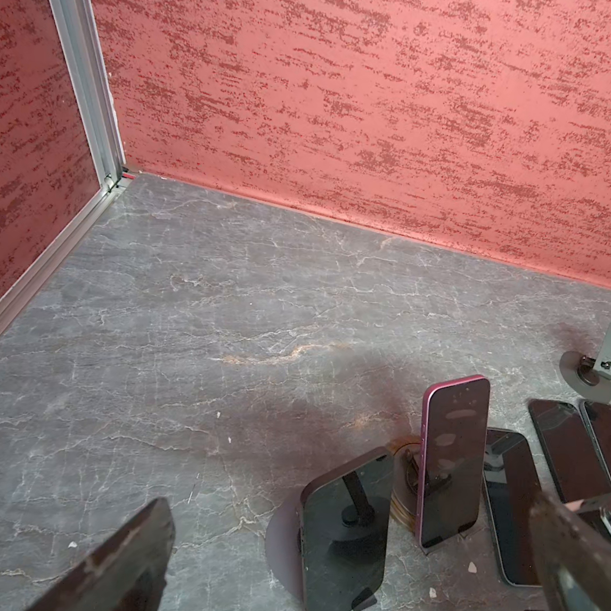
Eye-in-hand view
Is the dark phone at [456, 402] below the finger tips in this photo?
no
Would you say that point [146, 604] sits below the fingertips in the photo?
yes
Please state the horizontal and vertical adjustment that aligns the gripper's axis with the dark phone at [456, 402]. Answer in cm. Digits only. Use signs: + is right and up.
(9.3, -11.7)
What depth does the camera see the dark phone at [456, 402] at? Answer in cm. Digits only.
30.9
